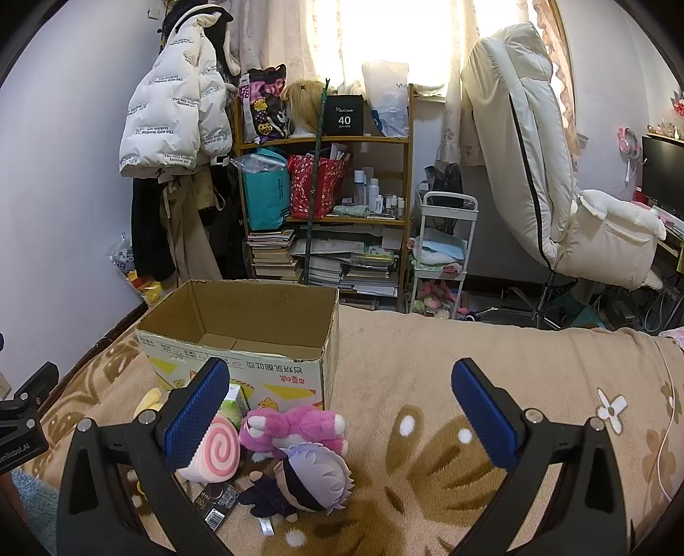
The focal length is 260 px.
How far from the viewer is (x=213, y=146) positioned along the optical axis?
802 mm

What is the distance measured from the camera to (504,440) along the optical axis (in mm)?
55

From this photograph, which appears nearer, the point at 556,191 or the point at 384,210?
the point at 556,191

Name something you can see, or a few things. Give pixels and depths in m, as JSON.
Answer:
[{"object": "reclined cream chair", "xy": [556, 179], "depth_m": 0.465}, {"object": "crowded wooden shelf", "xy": [324, 193], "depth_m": 0.978}, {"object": "pink swirl cushion", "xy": [217, 449], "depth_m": 0.205}, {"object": "pink plush", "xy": [295, 428], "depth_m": 0.223}, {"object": "green tissue pack", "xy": [234, 404], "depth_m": 0.239}, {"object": "empty cardboard box", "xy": [240, 317], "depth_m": 0.394}]

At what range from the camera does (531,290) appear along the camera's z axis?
4.084ft

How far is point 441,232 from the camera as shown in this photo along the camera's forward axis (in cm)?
101.4

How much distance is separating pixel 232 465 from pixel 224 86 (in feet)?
3.72

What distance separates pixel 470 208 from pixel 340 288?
632 millimetres

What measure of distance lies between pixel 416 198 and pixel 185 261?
102.9 cm

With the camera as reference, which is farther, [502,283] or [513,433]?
[502,283]

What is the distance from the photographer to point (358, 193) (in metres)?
1.05

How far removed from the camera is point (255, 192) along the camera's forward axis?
3.089 feet

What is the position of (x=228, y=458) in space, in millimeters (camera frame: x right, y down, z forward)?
(-115, 178, 208)

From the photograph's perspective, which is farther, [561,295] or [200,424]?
[561,295]

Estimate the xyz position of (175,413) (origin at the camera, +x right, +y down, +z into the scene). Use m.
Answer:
(-0.052, 0.041, 0.064)

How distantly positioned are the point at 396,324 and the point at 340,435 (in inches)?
10.81

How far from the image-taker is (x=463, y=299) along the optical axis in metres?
1.23

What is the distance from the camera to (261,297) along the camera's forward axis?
0.37 m
